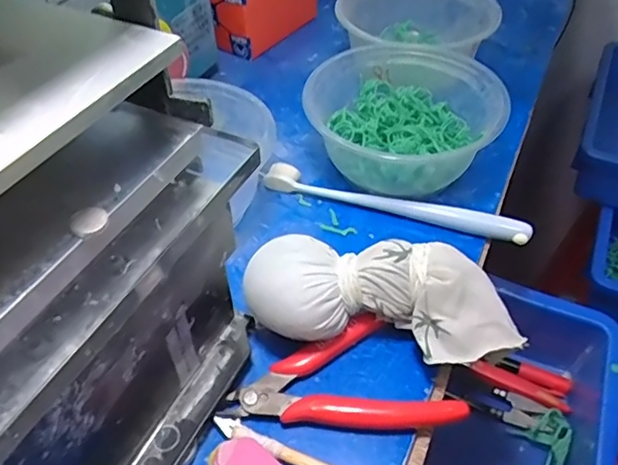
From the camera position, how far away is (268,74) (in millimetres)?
512

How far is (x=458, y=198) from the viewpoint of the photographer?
0.39 metres

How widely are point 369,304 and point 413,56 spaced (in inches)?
8.51

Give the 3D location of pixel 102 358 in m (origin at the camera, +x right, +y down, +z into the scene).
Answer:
(-0.075, 0.045, 0.198)

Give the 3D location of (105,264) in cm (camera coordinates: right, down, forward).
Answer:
(-7.6, 1.2, 20.3)

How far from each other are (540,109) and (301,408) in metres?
0.68

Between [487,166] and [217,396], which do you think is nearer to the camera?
[217,396]

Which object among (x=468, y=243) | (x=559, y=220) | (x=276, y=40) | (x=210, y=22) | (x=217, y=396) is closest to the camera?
(x=217, y=396)

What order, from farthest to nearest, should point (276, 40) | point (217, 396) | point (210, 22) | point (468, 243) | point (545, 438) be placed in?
1. point (276, 40)
2. point (210, 22)
3. point (545, 438)
4. point (468, 243)
5. point (217, 396)

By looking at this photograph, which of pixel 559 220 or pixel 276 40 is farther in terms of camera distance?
pixel 559 220

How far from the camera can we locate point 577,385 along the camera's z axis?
427 mm

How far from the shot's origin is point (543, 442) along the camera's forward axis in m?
0.40

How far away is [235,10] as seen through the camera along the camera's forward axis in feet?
1.62

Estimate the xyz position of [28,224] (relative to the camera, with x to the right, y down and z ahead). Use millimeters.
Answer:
(-89, -3, 175)

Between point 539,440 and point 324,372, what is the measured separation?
20.9 cm

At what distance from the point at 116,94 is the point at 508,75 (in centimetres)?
43.7

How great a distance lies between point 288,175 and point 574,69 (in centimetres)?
57.0

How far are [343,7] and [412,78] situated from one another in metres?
0.10

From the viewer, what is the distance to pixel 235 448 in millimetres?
250

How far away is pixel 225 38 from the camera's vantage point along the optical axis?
520mm

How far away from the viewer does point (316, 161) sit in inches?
16.45

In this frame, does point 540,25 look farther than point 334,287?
Yes

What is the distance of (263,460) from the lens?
254 millimetres
